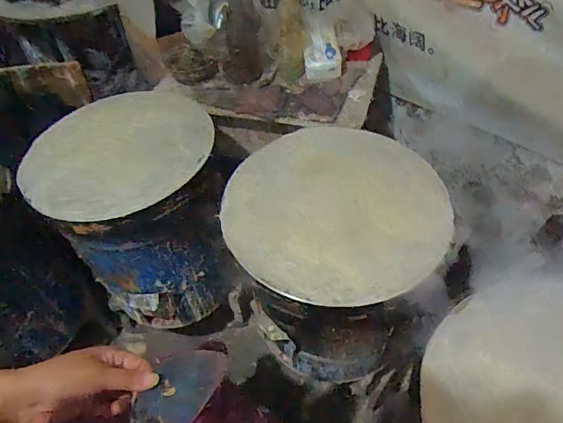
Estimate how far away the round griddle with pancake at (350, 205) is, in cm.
71.0
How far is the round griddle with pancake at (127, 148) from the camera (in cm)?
84.9
